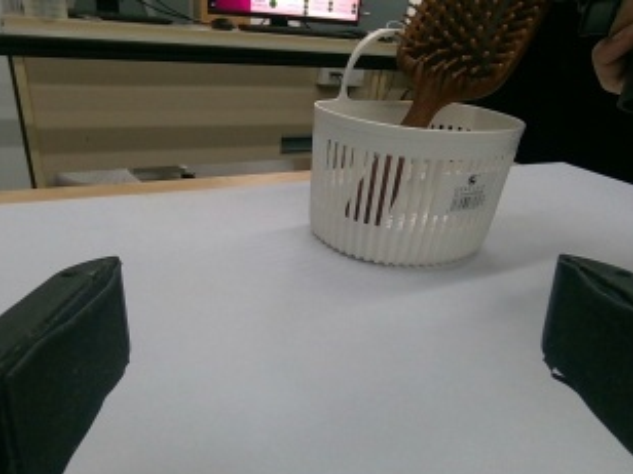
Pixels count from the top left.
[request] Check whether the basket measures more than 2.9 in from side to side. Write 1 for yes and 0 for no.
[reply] 1
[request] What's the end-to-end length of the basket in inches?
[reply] approximately 5.3 in
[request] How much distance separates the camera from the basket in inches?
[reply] approximately 11.6 in
